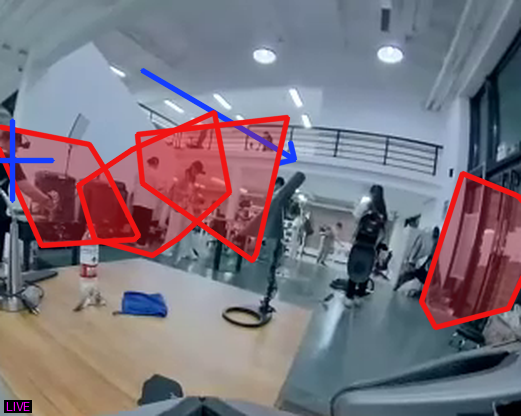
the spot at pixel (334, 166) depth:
20.9 feet.
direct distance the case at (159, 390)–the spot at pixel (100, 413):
0.4 feet.
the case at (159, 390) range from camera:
0.9 feet.
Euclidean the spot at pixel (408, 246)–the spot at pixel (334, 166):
8.1 feet.
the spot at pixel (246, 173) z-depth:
22.3 feet.
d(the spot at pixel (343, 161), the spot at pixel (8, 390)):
22.1 feet.
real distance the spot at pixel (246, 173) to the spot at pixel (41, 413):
22.0 feet.
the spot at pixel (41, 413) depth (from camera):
0.6 feet.
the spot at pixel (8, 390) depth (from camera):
0.7 feet.
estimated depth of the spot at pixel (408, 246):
18.3 feet.
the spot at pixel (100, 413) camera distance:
0.8 feet.
